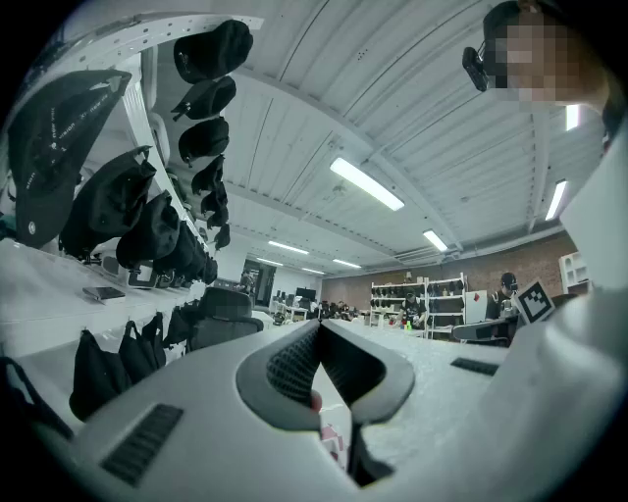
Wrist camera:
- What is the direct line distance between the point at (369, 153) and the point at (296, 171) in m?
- approximately 1.08 m
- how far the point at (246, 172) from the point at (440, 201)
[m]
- approximately 3.23 m
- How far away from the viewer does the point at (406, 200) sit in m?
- approximately 2.19 m
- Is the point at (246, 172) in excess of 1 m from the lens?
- yes
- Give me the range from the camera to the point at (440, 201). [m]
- approximately 2.00 m
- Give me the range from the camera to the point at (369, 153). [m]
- approximately 1.39 m
